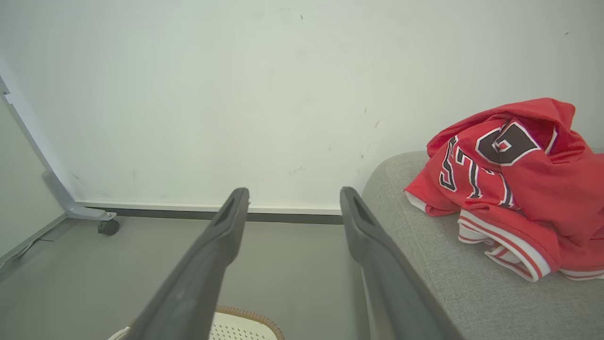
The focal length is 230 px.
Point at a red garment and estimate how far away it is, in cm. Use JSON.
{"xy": [512, 171], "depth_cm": 21.2}
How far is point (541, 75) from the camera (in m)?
0.477
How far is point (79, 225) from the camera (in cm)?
87.0
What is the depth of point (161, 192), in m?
0.802
